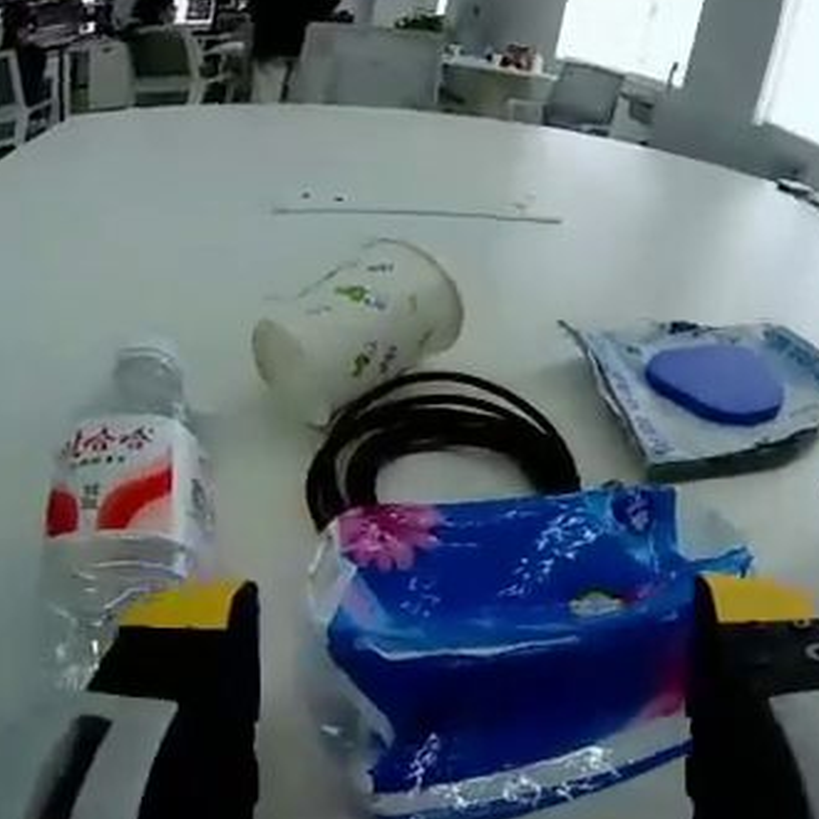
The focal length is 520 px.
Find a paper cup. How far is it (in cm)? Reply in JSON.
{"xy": [358, 328], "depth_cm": 21.4}
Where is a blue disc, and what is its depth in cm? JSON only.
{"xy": [720, 385], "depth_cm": 29.6}
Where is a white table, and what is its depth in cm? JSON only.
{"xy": [160, 239], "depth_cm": 35.7}
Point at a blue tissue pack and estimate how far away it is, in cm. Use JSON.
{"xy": [507, 644], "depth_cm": 12.9}
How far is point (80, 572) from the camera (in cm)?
9.5
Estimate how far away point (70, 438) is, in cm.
12.8
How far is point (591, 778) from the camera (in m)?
0.122
